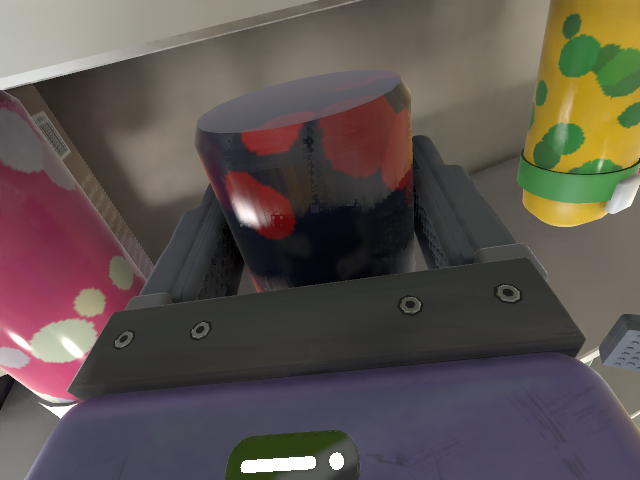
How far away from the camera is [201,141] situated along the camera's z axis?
0.315 feet

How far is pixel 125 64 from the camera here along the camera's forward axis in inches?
14.43

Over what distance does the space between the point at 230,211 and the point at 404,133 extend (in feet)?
0.200

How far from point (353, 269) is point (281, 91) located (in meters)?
0.073

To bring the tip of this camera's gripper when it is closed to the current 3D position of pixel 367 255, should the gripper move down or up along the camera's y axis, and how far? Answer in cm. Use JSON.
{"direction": "down", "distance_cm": 3.3}

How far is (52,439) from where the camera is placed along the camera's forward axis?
5.5 cm

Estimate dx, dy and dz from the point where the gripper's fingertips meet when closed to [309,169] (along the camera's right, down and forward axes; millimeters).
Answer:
(-4, 9, -66)

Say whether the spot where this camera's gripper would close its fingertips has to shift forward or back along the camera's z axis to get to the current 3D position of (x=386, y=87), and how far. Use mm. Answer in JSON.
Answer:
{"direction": "back", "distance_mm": 57}

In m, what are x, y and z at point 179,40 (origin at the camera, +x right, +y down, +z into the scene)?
(-0.036, -0.051, 0.082)

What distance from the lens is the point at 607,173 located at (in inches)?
9.09

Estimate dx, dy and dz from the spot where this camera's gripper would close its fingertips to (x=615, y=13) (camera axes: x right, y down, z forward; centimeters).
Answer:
(16.9, -10.2, 3.2)

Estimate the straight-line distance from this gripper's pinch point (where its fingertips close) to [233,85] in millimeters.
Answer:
336

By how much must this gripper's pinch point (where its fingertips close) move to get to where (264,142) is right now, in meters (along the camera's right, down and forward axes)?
(-0.015, 0.003, -0.068)

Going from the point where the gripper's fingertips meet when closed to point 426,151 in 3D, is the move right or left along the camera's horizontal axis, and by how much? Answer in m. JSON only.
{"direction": "right", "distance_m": 0.040}

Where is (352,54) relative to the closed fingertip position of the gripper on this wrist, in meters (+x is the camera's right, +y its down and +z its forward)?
(0.045, -0.233, 0.296)

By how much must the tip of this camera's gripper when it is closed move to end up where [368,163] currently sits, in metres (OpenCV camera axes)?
(0.013, 0.006, -0.061)

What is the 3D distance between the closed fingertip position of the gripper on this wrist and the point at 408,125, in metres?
0.059

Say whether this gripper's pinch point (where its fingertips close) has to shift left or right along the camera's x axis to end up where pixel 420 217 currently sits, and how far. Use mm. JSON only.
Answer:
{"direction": "right", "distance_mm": 39}

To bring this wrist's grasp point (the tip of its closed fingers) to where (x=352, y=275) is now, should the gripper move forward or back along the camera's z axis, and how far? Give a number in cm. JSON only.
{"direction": "back", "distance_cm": 4.2}

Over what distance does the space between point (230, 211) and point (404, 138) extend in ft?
0.198
